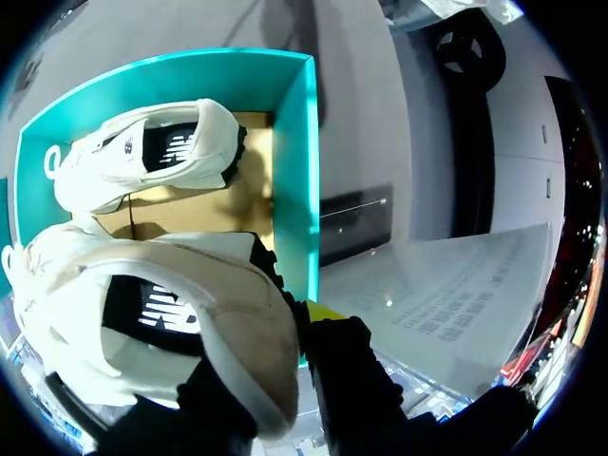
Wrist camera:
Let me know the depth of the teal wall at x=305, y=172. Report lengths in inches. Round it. 6
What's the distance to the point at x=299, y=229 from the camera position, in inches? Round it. 7
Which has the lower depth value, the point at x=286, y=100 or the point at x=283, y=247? point at x=286, y=100
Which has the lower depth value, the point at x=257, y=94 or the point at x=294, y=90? point at x=294, y=90
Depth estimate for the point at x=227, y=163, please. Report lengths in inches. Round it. 7
